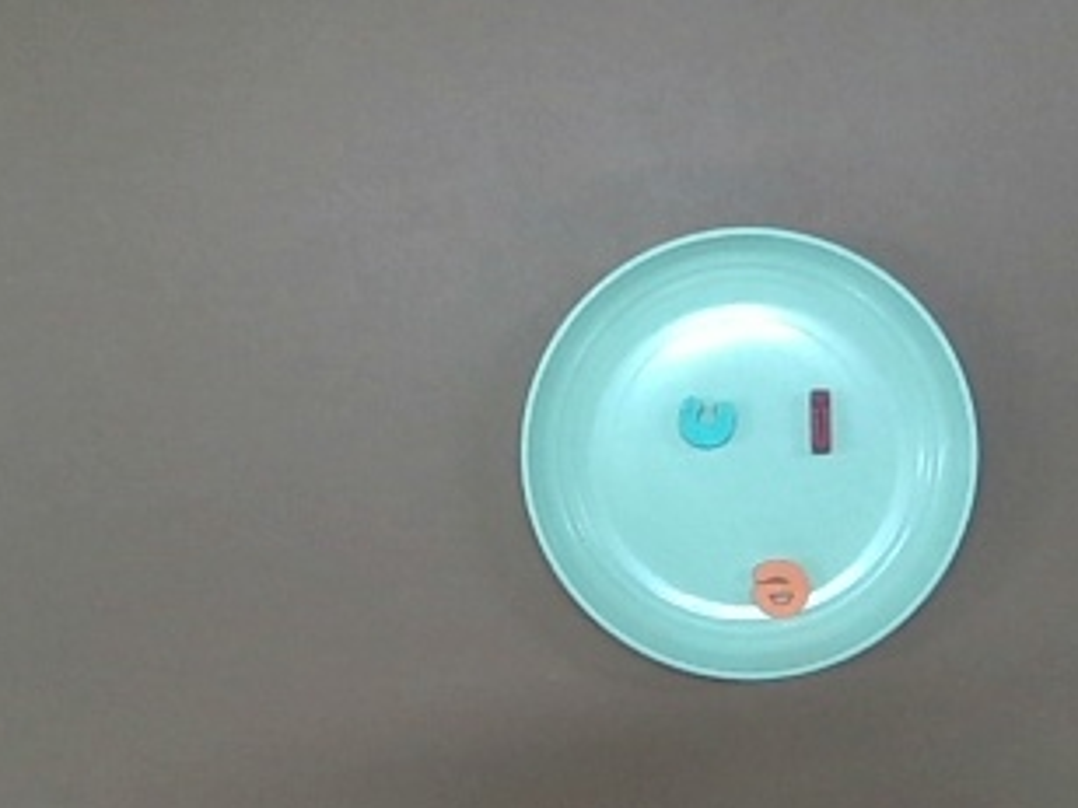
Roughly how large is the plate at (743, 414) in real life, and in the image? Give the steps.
Real size ≈ 19.5 cm
Edge pixels: (523, 452), (974, 452)
Size in the image = 974 - 523 = 451 px
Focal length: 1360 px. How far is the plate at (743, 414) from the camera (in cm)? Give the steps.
Depth = focal length × real size / size in the image = 1360 × 19.5 / 451 = 58.8 cm
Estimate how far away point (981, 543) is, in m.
0.605
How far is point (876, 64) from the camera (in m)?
0.606
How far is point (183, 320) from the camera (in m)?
0.633
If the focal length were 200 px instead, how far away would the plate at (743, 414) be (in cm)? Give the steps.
Depth = focal length × real size / size in the image = 200 × 19.5 / 451 = 8.6 cm
